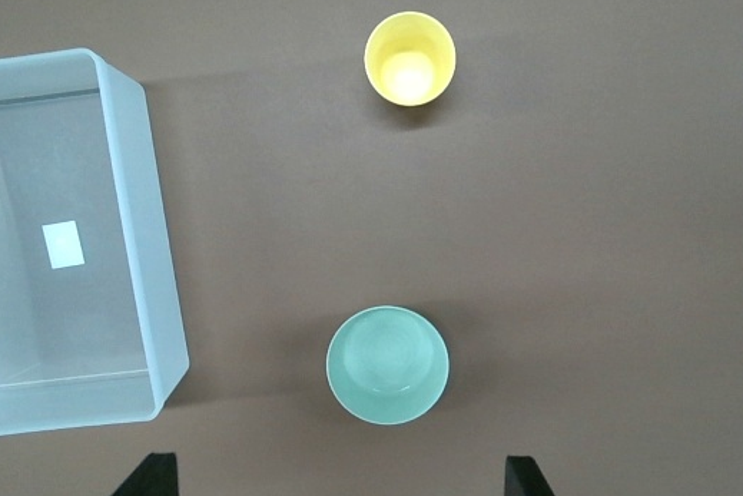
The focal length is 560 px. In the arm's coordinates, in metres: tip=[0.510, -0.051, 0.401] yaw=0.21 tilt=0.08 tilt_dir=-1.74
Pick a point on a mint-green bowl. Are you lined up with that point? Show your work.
Mint-green bowl: pixel (387, 363)
Where the gripper would land: (380, 251)
Offset right in the picture ≈ 0.004 m
Offset up in the picture ≈ -0.119 m
Picture right, in the arm's axes = (cos(yaw), sin(yaw)) = (cos(0.21), sin(0.21)) = (0.978, 0.208)
Picture up, in the arm's axes = (-sin(yaw), cos(yaw)) = (-0.208, 0.978)
Move = offset right · picture right + offset up · picture up = 0.004 · (0.978, 0.208) + (-0.119) · (-0.208, 0.978) = (0.029, -0.116) m
Goal = tip + move = (0.510, -0.051) + (0.029, -0.116) = (0.539, -0.167) m
Length of the move = √(0.029² + (-0.116)²) = 0.120 m
Lined up (within 0.02 m)? 0.120 ≥ 0.02, so no
